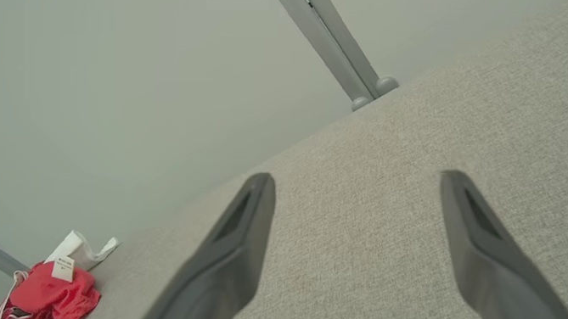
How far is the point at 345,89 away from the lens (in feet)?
2.490

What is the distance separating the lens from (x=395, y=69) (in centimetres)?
74.0

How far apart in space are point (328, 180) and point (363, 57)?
42.5cm

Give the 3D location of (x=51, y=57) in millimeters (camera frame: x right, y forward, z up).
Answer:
(-404, 781, 180)

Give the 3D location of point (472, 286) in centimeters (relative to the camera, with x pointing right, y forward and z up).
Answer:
(3.7, 7.8, -2.5)

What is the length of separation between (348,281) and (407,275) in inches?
1.63

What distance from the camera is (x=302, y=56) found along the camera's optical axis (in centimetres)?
72.9

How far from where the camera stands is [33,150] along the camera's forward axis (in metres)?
0.901

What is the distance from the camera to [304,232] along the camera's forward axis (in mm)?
331

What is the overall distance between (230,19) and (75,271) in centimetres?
43.8

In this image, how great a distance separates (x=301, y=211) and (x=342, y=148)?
0.274ft

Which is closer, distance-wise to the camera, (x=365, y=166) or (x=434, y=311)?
(x=434, y=311)

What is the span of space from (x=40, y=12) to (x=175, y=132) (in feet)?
0.966

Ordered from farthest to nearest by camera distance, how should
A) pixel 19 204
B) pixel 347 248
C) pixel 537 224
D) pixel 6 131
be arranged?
pixel 19 204
pixel 6 131
pixel 347 248
pixel 537 224

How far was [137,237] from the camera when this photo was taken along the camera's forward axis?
1.920 feet

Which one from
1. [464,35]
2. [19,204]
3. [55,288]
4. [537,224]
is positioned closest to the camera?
[537,224]

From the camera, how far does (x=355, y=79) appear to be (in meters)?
0.749

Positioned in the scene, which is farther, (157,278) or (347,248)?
(157,278)

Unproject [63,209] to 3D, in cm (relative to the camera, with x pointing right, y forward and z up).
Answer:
(-48.0, 98.7, -11.1)

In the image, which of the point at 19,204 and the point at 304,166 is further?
the point at 19,204

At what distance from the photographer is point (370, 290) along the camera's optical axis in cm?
24.7

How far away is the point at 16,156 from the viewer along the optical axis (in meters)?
0.915

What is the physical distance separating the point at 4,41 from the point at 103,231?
1.464ft
